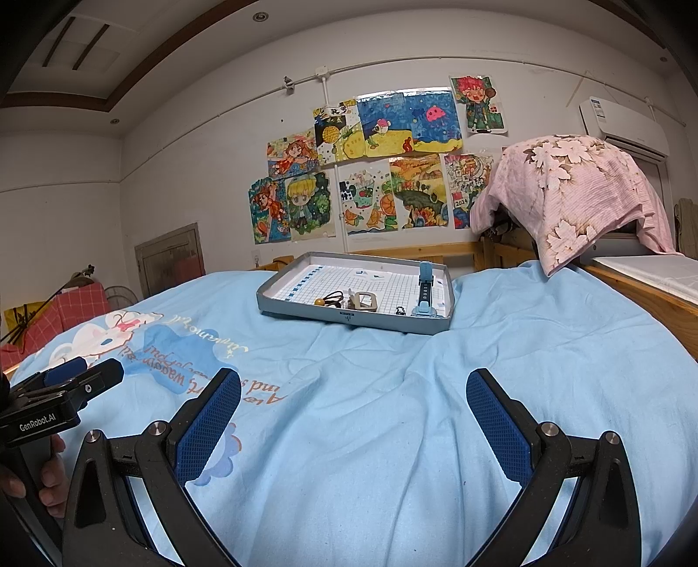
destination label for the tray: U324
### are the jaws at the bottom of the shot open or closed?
open

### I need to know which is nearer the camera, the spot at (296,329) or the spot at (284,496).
the spot at (284,496)

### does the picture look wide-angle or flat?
wide-angle, with curved edges

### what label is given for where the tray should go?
the tray should go to U324.

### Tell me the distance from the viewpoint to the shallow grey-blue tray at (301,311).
45.7 cm

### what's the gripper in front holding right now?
nothing

